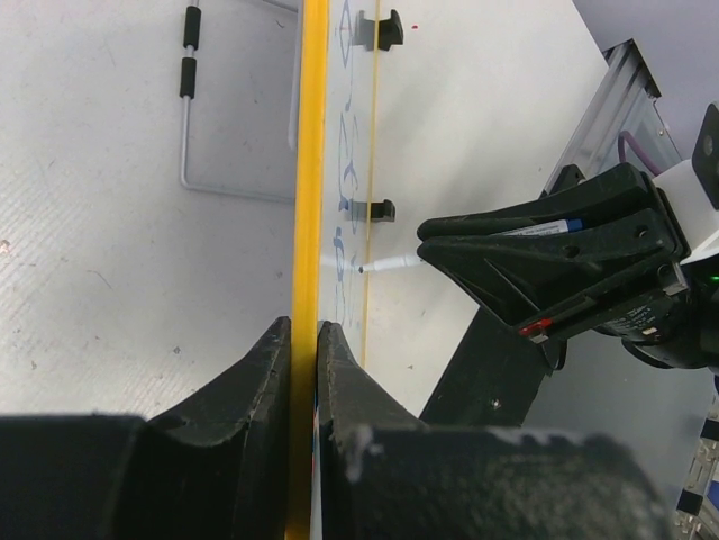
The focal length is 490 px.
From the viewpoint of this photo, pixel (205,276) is 33.9cm away.
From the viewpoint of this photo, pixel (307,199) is 11.9cm away.
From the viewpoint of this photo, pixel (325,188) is 12.7cm away.
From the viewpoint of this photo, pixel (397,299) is 43.9cm away.
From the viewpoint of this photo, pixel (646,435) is 69.0cm away.
